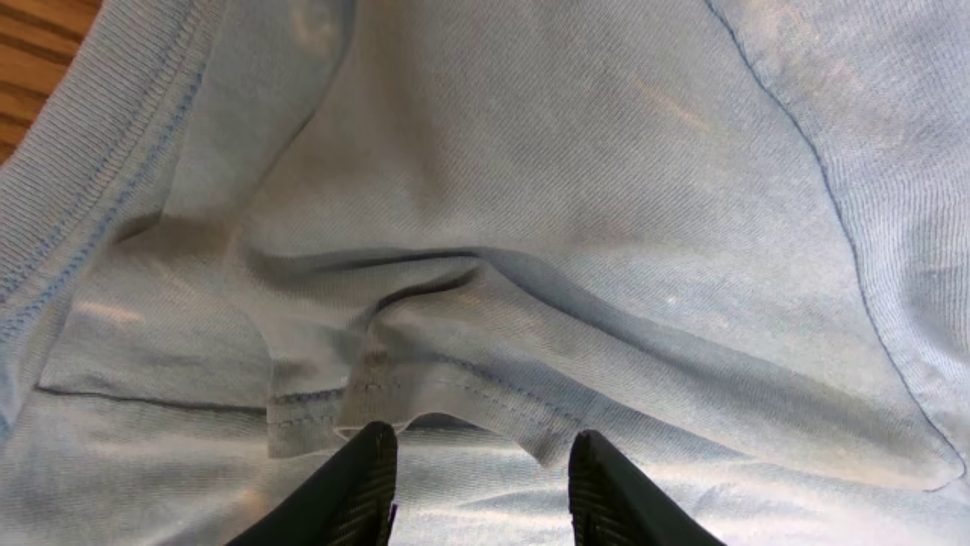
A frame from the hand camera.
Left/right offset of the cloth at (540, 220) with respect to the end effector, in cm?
Right 1.3 centimeters
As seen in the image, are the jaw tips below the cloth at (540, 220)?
Yes
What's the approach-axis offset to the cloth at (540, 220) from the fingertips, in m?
Around 0.031 meters
